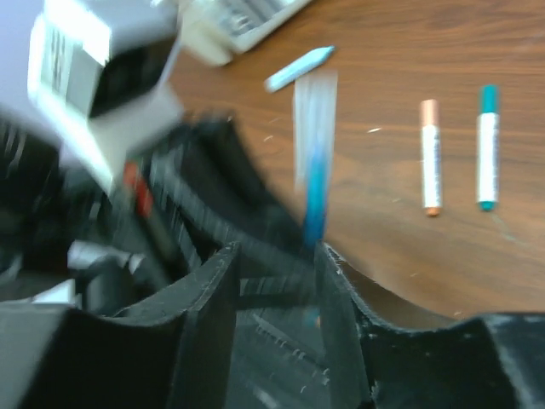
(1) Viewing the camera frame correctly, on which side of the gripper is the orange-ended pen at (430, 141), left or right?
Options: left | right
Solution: right
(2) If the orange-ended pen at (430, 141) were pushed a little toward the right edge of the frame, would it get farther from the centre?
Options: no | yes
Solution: yes
